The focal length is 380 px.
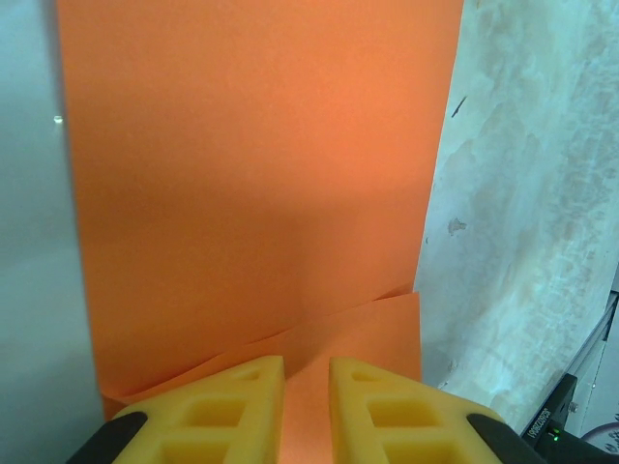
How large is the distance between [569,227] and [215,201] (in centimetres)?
26.9

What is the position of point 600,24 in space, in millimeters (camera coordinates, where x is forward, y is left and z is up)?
(195, -153, 109)

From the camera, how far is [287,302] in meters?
0.089

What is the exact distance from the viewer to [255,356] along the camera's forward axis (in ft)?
0.285

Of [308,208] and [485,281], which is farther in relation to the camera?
[485,281]

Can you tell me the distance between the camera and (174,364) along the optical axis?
7.3cm

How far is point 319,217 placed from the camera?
0.089 metres

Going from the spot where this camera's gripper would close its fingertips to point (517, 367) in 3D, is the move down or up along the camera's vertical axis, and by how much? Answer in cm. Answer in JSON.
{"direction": "down", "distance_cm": 5.5}

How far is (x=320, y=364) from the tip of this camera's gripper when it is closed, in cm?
1.0

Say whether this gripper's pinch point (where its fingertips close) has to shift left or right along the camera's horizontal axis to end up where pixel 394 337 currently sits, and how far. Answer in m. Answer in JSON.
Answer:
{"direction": "right", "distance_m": 0.029}

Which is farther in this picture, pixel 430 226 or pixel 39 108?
pixel 430 226

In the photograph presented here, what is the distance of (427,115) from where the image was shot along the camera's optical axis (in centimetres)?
10.9

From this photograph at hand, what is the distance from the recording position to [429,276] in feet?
0.447

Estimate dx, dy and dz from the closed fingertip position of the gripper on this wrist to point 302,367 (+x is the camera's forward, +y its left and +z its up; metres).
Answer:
(0.005, 0.001, 0.000)

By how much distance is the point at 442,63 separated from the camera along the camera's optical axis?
0.355 feet

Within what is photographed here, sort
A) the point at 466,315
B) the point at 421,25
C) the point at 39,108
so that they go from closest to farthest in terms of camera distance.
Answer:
the point at 39,108 < the point at 421,25 < the point at 466,315

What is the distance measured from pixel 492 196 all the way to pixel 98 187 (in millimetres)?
148

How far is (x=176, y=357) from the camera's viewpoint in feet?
0.239

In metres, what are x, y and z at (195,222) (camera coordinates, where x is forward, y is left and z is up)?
(0.069, 0.019, 0.002)

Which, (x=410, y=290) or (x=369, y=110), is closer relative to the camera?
(x=369, y=110)

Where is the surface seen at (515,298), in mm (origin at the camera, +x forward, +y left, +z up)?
(212, -120, -35)

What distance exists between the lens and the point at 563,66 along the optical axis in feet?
0.571

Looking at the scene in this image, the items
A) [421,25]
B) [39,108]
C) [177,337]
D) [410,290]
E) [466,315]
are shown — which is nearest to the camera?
[39,108]

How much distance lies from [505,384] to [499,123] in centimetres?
17.9

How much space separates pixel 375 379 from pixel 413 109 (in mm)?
71

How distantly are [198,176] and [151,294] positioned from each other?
2.2cm

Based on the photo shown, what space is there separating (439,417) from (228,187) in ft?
0.178
